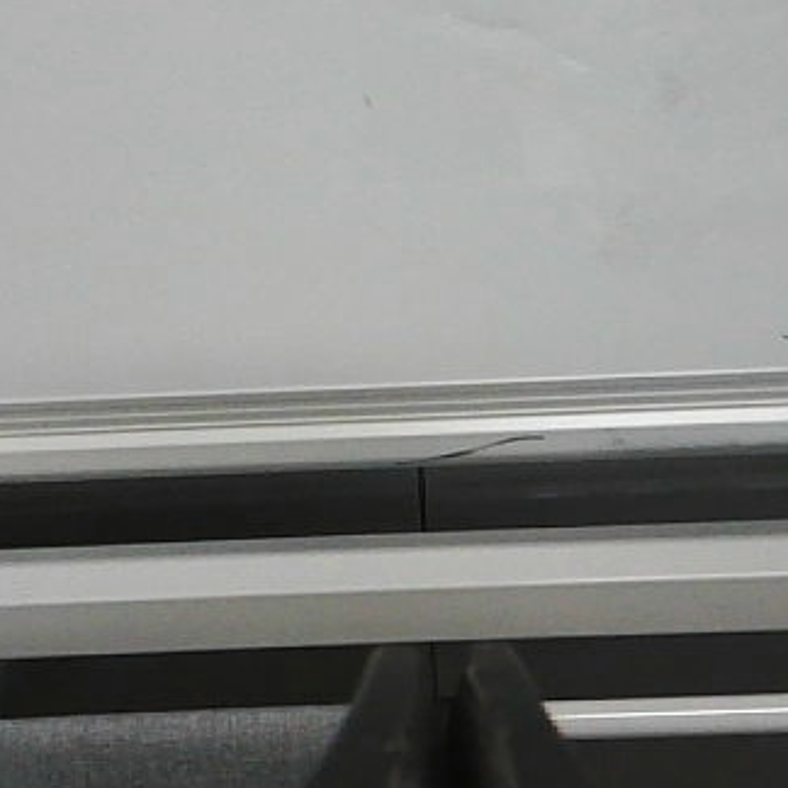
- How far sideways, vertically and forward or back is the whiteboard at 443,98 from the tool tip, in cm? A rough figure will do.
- 0cm right, 4cm up, 13cm forward
